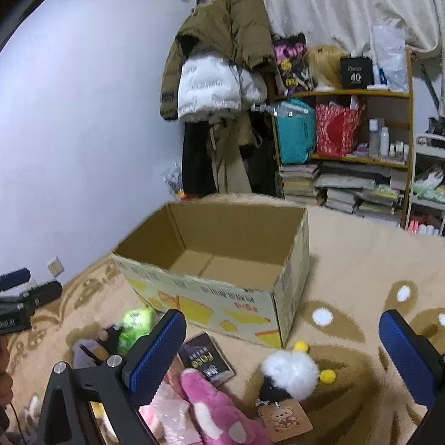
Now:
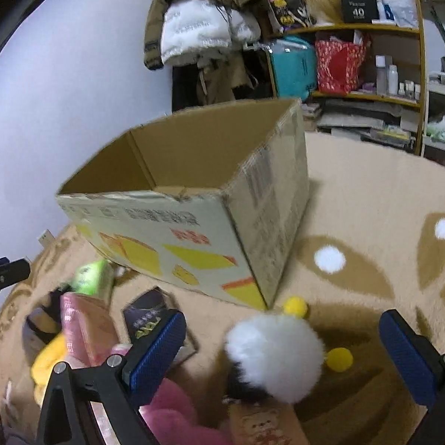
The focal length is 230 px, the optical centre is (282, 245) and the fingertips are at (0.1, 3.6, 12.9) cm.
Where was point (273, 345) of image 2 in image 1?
[291, 366]
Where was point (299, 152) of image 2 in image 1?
[304, 246]
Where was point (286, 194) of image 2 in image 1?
[296, 277]
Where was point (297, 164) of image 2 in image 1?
[303, 254]
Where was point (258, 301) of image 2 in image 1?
[278, 343]
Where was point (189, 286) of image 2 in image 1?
[227, 333]
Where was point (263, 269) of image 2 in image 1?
[283, 325]
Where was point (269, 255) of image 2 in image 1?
[286, 316]
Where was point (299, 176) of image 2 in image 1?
[304, 261]
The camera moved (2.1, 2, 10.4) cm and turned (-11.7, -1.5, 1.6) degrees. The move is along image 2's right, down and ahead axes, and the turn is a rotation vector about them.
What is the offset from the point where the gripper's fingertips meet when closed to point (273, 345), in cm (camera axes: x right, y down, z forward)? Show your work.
Match in image 1: (291, 366)
Lens distortion: too large to triangulate
Estimated depth ≈ 11.2 cm
Right of the camera ≈ -0.5 cm
Down from the camera ≈ 5.3 cm
From the fingertips = (right, down, depth) − fingertips = (-0.5, 5.3, 11.2) − (0.1, 3.6, 12.9) = (-0.6, 1.7, -1.7) cm
Is that point where the fingertips would close? maybe
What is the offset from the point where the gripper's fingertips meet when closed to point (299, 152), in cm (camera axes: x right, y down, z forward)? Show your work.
Match in image 1: (304, 246)
Lens distortion: too large to triangulate
Estimated depth ≈ 18.0 cm
Right of the camera ≈ 1.4 cm
Down from the camera ≈ -7.7 cm
From the fingertips = (right, down, depth) − fingertips = (1.4, -7.7, 18.0) − (0.1, 3.6, 12.9) = (1.3, -11.3, 5.1) cm
Is that point where the fingertips would close? no
